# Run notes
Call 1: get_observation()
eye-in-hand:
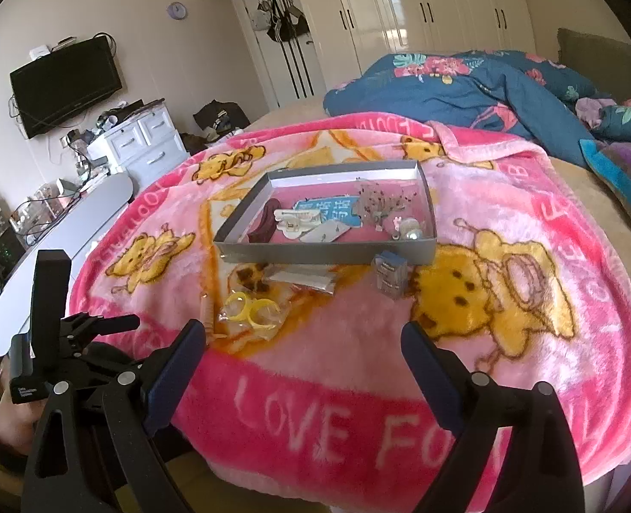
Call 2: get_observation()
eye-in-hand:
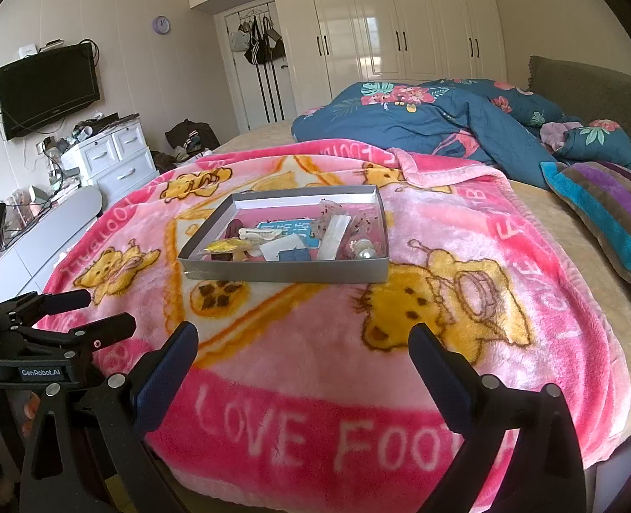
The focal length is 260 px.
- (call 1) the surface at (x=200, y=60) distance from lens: 189.8 centimeters.
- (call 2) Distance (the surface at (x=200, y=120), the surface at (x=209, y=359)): 295.4 centimeters.
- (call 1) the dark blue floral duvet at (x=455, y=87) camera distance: 48.6 centimeters.
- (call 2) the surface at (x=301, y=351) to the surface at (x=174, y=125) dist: 262.2 centimeters.
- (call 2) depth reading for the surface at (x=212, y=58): 239.3 centimeters.
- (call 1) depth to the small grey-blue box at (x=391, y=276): 26.1 centimeters.
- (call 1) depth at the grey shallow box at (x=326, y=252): 32.1 centimeters.
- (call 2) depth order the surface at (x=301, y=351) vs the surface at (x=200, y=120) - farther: The surface at (x=200, y=120).
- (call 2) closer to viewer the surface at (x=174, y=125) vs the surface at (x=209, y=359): The surface at (x=209, y=359).
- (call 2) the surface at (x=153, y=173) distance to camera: 149.8 centimeters.
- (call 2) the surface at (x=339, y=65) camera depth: 213.6 centimeters.
